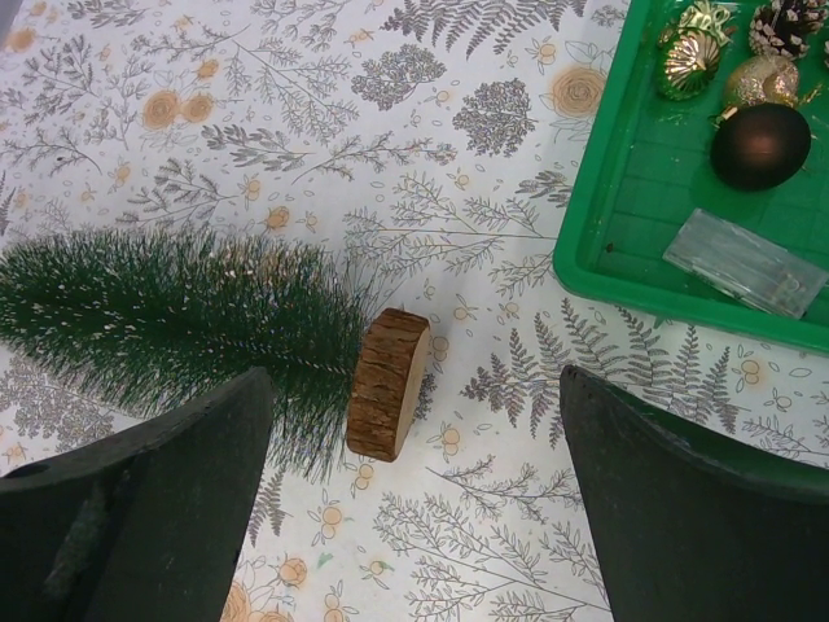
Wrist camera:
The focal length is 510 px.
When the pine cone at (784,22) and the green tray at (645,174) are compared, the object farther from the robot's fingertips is the pine cone.
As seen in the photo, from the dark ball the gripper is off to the left.
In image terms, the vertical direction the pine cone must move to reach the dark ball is down.
